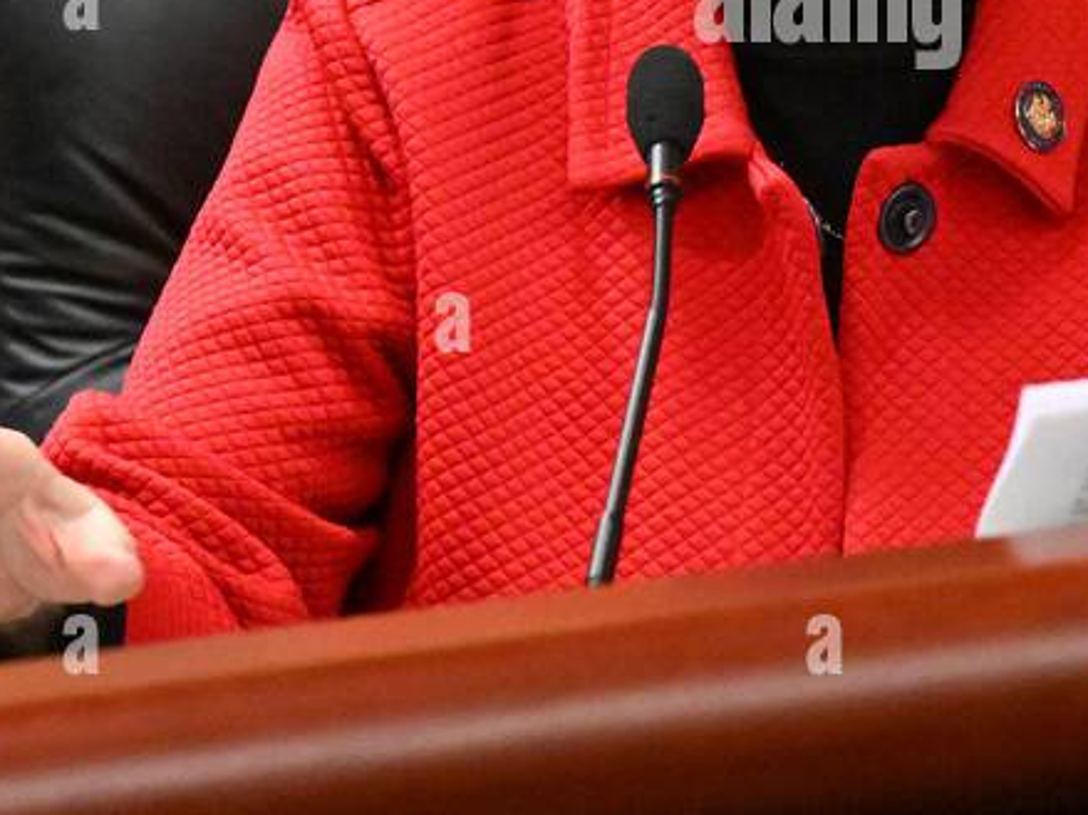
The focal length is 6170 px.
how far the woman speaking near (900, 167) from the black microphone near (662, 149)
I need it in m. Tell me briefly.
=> Somewhere around 0.13 meters.
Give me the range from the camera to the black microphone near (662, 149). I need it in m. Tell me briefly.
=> About 2.21 meters.
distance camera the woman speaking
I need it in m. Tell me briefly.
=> About 2.30 meters from the camera.
